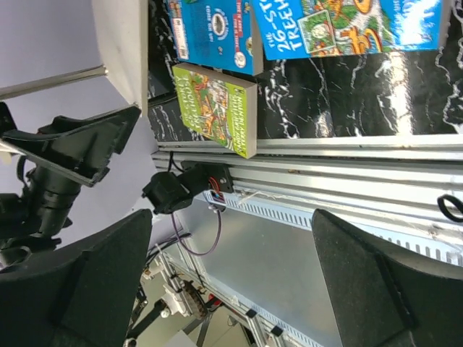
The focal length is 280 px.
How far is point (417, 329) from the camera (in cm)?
6.6
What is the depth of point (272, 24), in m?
0.341
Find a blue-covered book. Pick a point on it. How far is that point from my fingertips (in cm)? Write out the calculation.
Where the fingertips would meet: at (230, 213), depth ≈ 14.9 cm
Blue-covered book: at (298, 28), depth ≈ 32.1 cm
Ahead = object depth - fingertip depth = 32.1 - 14.9 = 17.2 cm
Right of the fingertips ≈ 7.5 cm
Down from the fingertips ≈ -18.9 cm
Total distance = sqrt(ahead^2 + right^2 + down^2) = sqrt(17.2^2 + 7.5^2 + (-18.9)^2) = 26.6 cm
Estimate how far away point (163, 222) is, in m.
0.960
